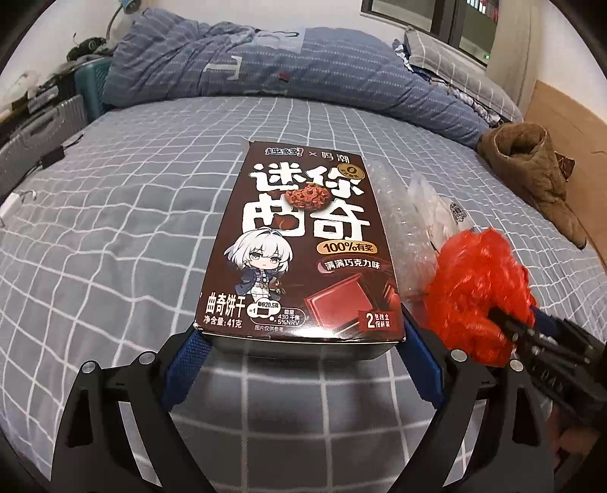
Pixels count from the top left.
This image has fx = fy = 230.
<question>Of the point at (x=334, y=265) and the point at (x=406, y=157), which lies nearer to the camera?</question>
<answer>The point at (x=334, y=265).</answer>
<question>Let me know the depth of the point at (x=342, y=284).</question>
<answer>10.0 centimeters.</answer>
<question>what's the real distance the point at (x=334, y=265) to the point at (x=257, y=101)</question>
<answer>67.1 centimeters.</answer>
<question>Distance from camera: which is greater, the point at (x=165, y=312) or the point at (x=257, y=101)?</question>
<answer>The point at (x=257, y=101).</answer>
<question>Looking at this photo, what's the depth of the point at (x=281, y=420)?</question>
<answer>10.6 centimeters.</answer>
<question>Report the depth value at the point at (x=329, y=233).</question>
<answer>11.7 centimeters.</answer>
